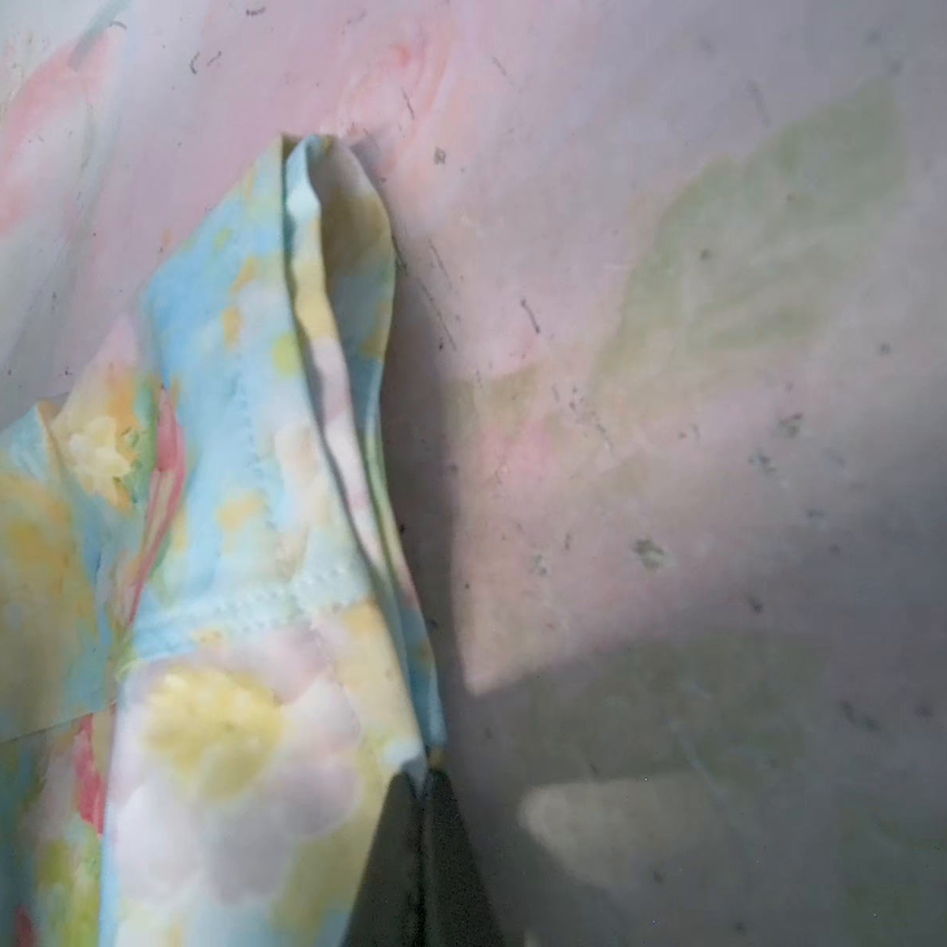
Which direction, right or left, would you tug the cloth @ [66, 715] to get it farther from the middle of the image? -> left
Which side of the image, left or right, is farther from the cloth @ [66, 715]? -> right
